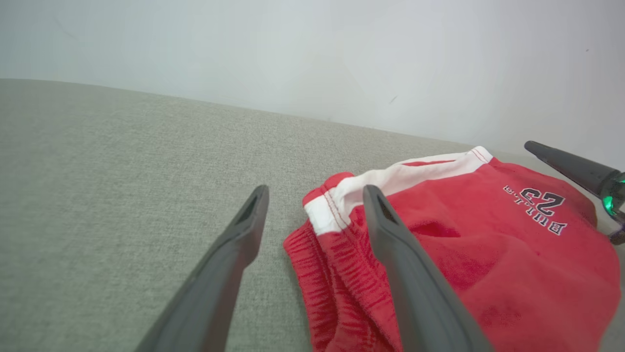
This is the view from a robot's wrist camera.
Q: Point (239, 222) or point (160, 176), which one's closer?
A: point (239, 222)
Q: Does the gap between the lens and point (88, 214) exceed 5 cm? (yes/no)
A: yes
Q: Determine whether point (433, 222) is positioned at a distance of less than 9.1 cm from the camera. (yes/no)
A: no
Q: How far is point (133, 185) from me, looking through this camera? Use centimetres.
A: around 14.7 cm
